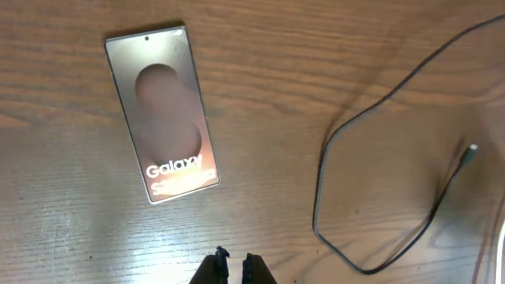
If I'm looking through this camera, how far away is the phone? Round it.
0.30 m

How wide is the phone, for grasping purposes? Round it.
0.07 m

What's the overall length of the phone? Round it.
0.16 m

